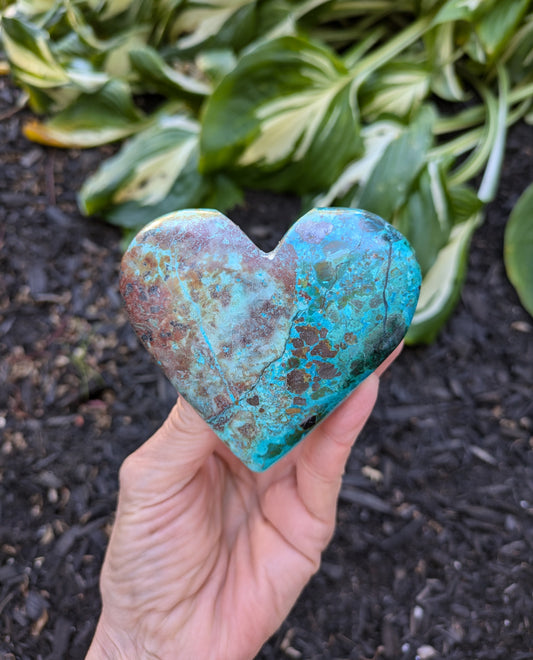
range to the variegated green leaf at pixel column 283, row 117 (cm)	74.4
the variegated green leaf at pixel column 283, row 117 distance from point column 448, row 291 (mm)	181
